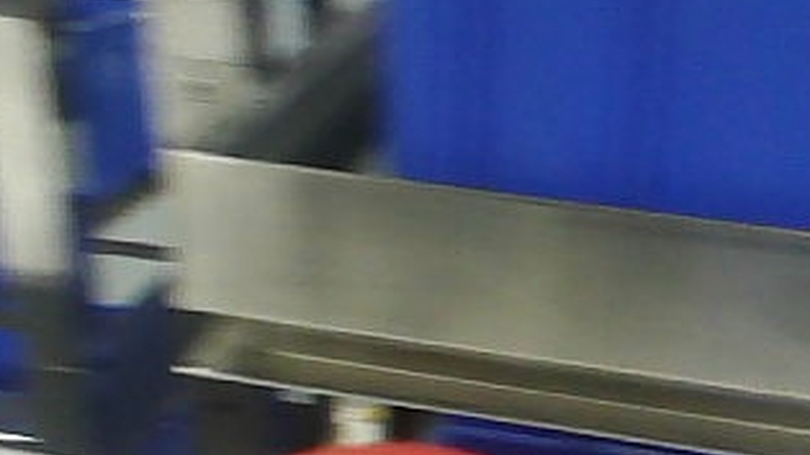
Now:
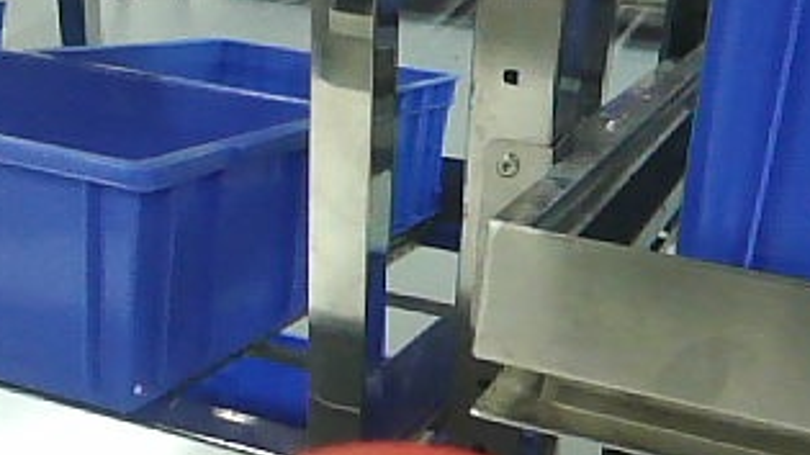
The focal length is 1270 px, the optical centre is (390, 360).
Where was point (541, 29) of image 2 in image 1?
out of view
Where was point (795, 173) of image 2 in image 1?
[503, 78]
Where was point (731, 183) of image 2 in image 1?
[436, 94]
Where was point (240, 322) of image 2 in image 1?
out of view
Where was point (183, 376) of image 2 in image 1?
out of view
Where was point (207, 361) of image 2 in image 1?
out of view
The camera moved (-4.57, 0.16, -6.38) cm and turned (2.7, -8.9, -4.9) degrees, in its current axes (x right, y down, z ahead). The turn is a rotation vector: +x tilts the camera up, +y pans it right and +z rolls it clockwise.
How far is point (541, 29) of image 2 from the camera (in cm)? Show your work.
In image 1: out of view, so can't triangulate
Estimated depth ≈ 66.0 cm
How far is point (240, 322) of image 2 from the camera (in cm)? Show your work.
In image 1: out of view, so can't triangulate
Estimated depth ≈ 93.9 cm
